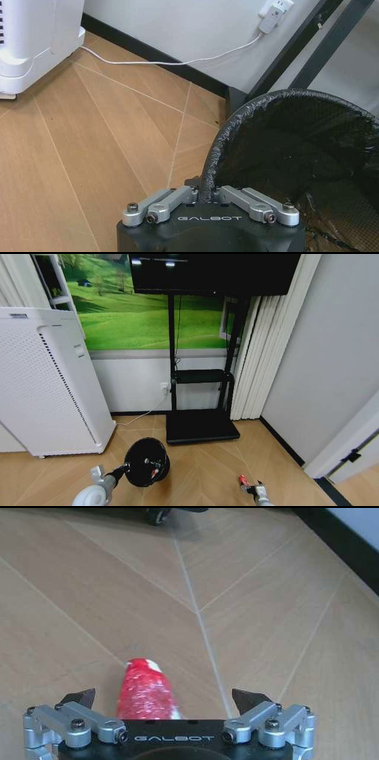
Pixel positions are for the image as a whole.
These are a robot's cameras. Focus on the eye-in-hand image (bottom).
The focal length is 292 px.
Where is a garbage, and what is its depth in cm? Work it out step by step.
Location: (147, 691)
Opposite edges: (120, 689), (172, 689)
Span in the image = 172 - 120 = 52 px
Real span ≈ 4.6 cm
Depth = focal length * real span / span in the image = 292 * 4.6 / 52 = 25.8 cm
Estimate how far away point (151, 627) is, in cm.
37.1
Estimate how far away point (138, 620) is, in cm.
37.4
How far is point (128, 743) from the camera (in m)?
0.121
